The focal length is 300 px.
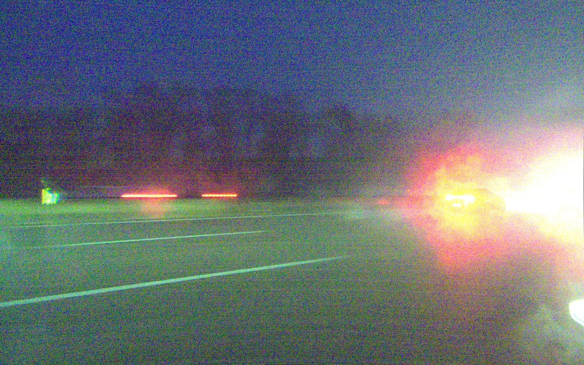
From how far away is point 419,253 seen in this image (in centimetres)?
672

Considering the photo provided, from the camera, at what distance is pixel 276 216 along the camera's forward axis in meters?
13.0

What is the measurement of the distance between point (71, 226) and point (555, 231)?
607 inches

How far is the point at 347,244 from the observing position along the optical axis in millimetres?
7410

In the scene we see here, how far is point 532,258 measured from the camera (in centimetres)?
635

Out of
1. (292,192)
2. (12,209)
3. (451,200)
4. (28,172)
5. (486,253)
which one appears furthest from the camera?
(28,172)

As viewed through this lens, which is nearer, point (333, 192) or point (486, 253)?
point (486, 253)

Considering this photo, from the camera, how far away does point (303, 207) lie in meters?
15.8

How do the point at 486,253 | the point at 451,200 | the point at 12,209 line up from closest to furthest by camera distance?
the point at 486,253 < the point at 12,209 < the point at 451,200

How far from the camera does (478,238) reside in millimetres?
8521

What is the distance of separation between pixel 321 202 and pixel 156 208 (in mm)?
8318

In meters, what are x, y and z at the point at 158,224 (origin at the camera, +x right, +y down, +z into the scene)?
(-4.49, 1.28, 9.94)

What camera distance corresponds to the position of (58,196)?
42.5 feet

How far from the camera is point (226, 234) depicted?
8.55 m

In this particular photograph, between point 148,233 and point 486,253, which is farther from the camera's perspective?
point 148,233

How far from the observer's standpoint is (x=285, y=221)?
11.5m

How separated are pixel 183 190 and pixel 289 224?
31.5 feet

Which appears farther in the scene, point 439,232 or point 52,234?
point 439,232

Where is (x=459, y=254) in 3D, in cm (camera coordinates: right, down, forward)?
(360, 146, 653)

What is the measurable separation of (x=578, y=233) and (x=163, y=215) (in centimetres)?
1479

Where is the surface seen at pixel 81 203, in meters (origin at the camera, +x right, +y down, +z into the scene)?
(-7.89, 0.68, 11.11)

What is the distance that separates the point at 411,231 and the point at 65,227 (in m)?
10.5

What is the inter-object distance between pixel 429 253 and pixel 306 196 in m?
9.98
